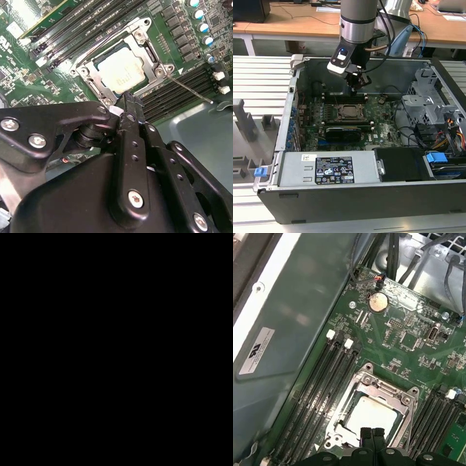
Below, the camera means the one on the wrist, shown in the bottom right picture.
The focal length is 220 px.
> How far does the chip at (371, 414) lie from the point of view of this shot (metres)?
0.223 m
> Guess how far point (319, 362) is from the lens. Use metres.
0.235 m
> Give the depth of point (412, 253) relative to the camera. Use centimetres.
25.3 cm
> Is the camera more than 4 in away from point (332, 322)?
yep
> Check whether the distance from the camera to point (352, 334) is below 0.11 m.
nope
